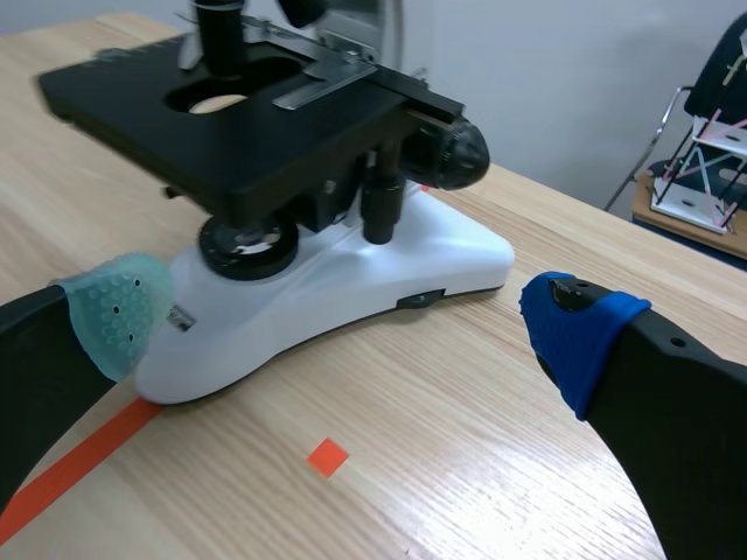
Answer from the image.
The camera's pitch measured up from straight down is 43 degrees.
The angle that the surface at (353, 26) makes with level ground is 87 degrees.
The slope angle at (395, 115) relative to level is 88 degrees.
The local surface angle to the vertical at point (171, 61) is 85 degrees.
